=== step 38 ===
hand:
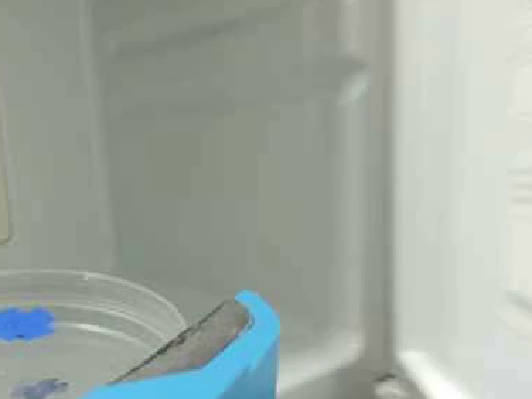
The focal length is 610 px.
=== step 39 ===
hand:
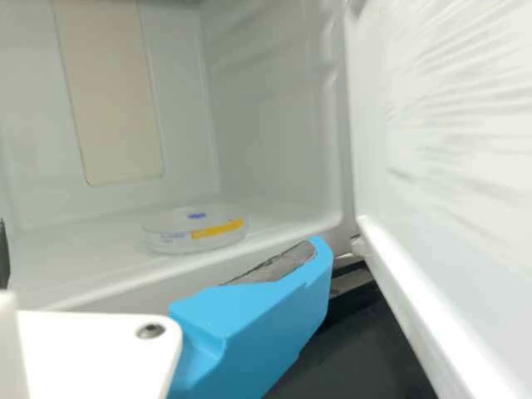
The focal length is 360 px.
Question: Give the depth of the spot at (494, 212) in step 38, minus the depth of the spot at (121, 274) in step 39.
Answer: -6.3 centimetres.

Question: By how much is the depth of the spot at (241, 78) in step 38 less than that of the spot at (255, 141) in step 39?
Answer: 8.5 centimetres.

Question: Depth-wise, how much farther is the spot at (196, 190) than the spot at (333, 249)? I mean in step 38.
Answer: 9.2 centimetres.

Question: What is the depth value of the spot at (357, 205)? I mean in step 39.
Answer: 33.8 centimetres.

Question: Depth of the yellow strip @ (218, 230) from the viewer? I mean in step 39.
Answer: 35.7 centimetres.

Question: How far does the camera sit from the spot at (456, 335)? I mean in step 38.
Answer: 23.8 centimetres.

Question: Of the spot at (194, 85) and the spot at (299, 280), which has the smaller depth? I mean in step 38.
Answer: The spot at (299, 280).

